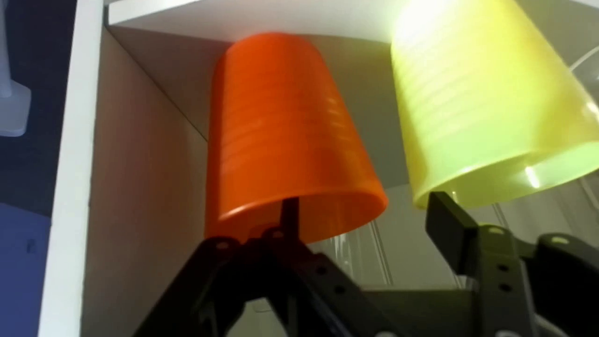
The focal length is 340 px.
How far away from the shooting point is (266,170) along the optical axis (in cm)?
11.8

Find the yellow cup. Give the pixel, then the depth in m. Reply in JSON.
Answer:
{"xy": [482, 102], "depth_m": 0.126}

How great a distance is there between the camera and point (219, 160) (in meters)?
0.132

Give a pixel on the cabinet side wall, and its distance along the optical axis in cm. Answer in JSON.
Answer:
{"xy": [140, 187], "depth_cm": 13.6}

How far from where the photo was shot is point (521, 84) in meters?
0.124

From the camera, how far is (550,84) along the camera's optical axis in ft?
0.407

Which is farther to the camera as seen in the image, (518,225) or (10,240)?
(10,240)

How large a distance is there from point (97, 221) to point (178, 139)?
8.4 cm

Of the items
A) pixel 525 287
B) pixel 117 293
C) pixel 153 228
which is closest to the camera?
pixel 525 287

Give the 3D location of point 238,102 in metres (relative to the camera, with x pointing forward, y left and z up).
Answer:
(0.138, 0.025, 0.027)

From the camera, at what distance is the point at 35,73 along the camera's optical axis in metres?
1.477

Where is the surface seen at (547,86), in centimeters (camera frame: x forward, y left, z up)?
(12.3, -8.8, 3.0)

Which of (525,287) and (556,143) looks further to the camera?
(556,143)

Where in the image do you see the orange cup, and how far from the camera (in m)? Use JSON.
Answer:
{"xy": [276, 126], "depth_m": 0.127}

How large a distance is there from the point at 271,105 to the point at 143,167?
6.0 centimetres

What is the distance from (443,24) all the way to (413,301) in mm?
117

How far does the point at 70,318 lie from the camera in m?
0.092

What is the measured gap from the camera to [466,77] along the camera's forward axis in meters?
0.133

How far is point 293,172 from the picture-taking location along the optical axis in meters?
0.116

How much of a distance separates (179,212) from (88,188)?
6.0cm
